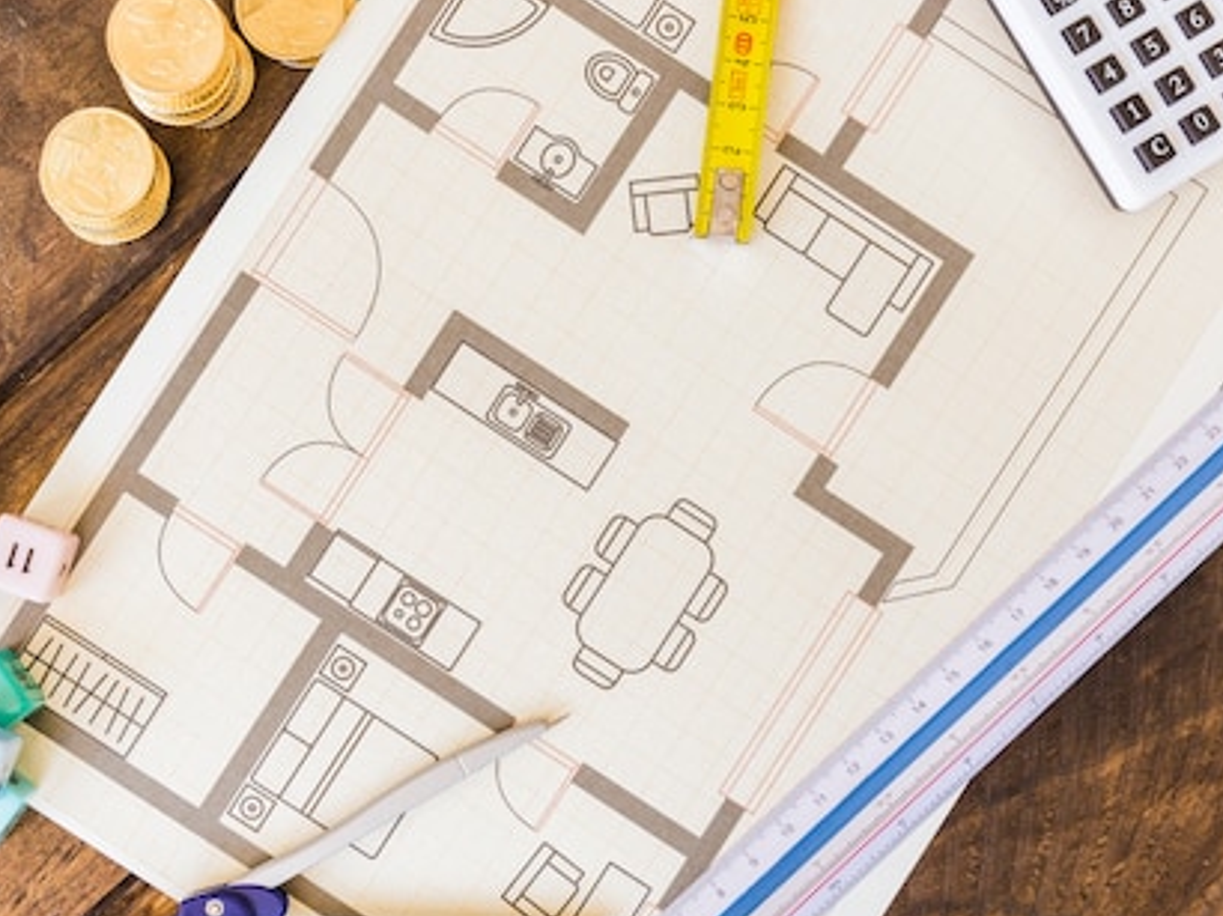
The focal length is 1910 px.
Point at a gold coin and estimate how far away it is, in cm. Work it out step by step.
Position in the image: (168, 40)
Endpoints: (111, 13), (225, 67)
Apparent size = sqrt((225 - 111)^2 + (67 - 13)^2) = 126 px
Actual size: about 2.5 cm
Depth = focal length * actual size / apparent size = 1910 * 2.5 / 126 = 37.9 cm
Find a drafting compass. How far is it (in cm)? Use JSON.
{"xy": [269, 902], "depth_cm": 39.3}
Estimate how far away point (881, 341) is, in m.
0.402
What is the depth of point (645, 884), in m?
0.402
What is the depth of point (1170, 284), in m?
0.403
